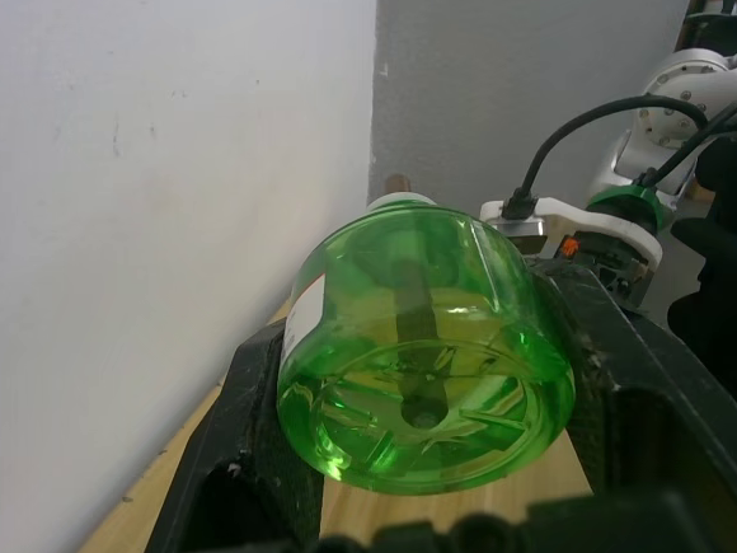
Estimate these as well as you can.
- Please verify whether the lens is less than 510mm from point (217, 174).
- Yes.
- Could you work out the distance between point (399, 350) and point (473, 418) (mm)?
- Approx. 19mm.
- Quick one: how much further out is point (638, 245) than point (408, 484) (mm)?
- Approx. 190mm.
